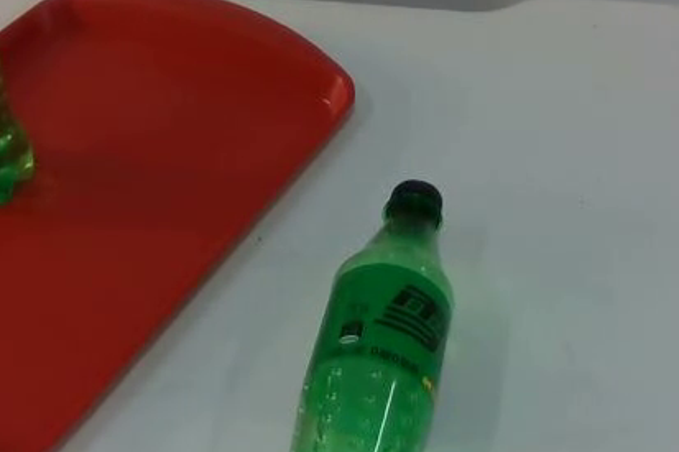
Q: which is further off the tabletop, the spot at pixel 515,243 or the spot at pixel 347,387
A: It's the spot at pixel 347,387.
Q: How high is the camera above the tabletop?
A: It's 0.392 m up.
